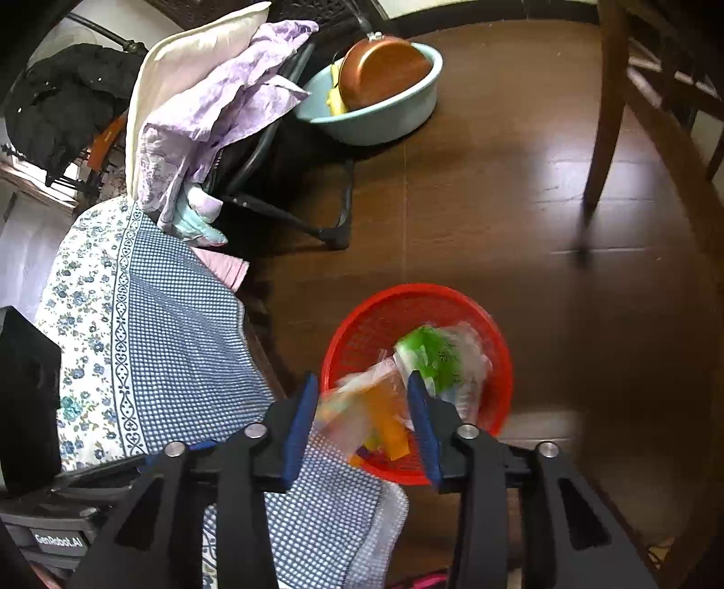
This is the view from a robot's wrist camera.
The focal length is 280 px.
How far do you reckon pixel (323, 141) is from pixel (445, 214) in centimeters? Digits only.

49

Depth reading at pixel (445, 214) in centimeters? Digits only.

49

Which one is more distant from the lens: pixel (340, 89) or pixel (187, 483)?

pixel (340, 89)

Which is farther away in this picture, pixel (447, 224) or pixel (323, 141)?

pixel (323, 141)

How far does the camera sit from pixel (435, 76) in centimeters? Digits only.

42

